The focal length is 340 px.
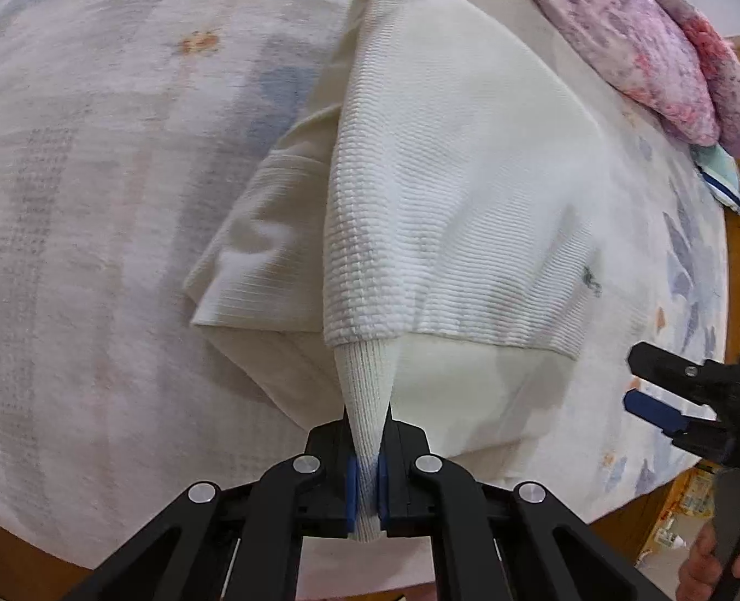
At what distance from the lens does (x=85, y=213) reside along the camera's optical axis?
6.28 inches

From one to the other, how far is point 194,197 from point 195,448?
0.532ft

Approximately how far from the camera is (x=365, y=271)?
100 mm

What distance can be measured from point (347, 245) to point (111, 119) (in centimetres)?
22.1

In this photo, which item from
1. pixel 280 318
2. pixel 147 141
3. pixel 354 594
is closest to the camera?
pixel 280 318

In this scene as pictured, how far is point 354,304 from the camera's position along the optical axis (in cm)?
9.7

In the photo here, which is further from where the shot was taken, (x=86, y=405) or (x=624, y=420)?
(x=624, y=420)

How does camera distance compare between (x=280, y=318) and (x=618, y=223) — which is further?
(x=618, y=223)

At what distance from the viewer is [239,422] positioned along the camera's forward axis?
194 millimetres

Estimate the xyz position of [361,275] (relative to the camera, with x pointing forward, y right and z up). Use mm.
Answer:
(100, -2, 8)

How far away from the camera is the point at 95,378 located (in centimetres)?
16.4

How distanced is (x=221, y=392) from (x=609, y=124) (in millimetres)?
584

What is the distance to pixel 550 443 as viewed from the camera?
0.288 metres

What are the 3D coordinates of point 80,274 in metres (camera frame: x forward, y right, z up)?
(0.160, -0.191, 0.020)

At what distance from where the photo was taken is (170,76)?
0.175 meters

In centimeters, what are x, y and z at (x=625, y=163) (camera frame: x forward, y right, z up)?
(37.4, 39.4, 21.6)

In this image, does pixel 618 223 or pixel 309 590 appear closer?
pixel 309 590

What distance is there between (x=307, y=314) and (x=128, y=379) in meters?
0.142

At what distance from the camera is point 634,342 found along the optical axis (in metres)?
0.347

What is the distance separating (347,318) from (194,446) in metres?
0.166

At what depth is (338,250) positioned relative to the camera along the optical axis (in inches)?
4.01

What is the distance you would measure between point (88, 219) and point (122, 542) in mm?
249

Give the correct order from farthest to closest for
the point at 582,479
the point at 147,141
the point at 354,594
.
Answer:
the point at 582,479
the point at 354,594
the point at 147,141
